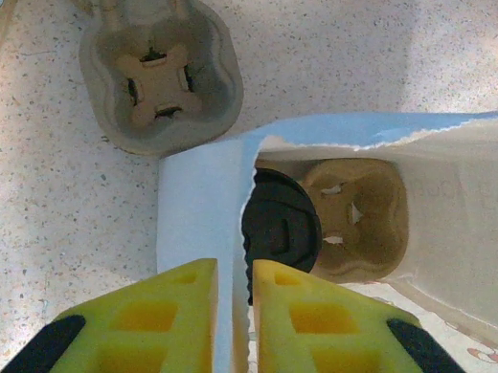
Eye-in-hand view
In the picture, would the empty cup carrier @ x=153, y=57 be moved right or left to get to the pulp carrier @ x=359, y=215?
right
Which direction on screen, down or up, brings the pulp carrier @ x=359, y=215 to the empty cup carrier @ x=153, y=57?
up
